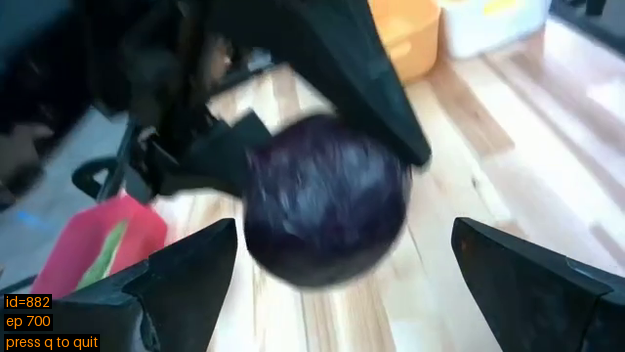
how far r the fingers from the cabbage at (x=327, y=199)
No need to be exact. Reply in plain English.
Something like 3cm.
